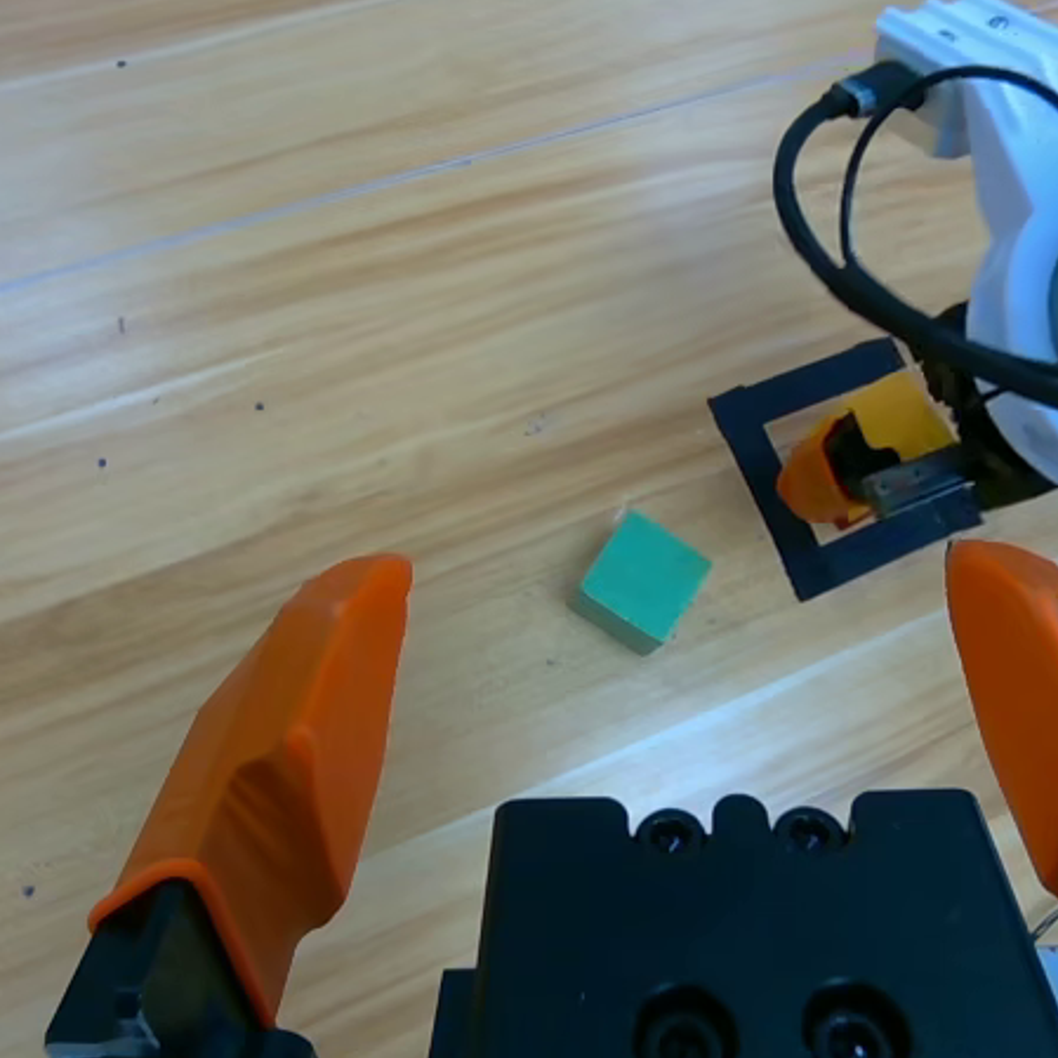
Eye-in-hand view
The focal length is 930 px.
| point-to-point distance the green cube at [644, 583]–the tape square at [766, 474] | 0.098 metres |
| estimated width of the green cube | 0.041 metres |
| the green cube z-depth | 0.364 metres |
